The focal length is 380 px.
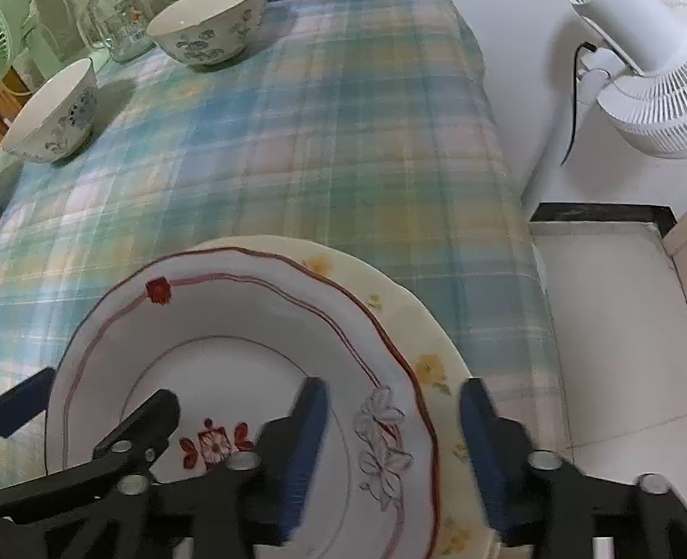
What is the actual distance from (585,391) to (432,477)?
897mm

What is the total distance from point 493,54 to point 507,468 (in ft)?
2.14

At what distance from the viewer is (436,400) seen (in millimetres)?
117

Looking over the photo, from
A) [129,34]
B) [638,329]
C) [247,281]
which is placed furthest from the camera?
[638,329]

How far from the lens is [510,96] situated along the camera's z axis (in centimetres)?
59.9

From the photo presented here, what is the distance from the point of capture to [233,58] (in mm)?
323

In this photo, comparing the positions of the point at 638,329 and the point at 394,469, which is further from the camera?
the point at 638,329

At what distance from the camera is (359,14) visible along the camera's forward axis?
328 millimetres

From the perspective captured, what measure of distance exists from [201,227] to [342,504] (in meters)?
0.18

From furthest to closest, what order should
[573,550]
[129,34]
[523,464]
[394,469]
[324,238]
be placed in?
[129,34], [324,238], [394,469], [523,464], [573,550]

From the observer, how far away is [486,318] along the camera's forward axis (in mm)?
176

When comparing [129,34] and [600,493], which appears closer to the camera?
[600,493]

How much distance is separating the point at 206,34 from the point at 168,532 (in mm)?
334

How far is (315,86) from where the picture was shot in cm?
27.5

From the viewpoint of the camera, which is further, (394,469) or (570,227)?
(570,227)

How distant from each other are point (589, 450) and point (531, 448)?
906 mm

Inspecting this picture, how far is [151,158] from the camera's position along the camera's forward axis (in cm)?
27.3

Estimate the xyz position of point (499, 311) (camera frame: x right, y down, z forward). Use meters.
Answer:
(0.077, 0.016, 0.176)

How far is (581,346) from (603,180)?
0.45 meters

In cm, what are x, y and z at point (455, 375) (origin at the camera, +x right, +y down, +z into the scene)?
(3.9, 3.4, 12.6)

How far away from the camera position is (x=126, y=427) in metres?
0.11

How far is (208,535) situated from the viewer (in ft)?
0.18

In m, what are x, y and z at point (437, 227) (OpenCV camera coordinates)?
(0.051, -0.029, 0.202)
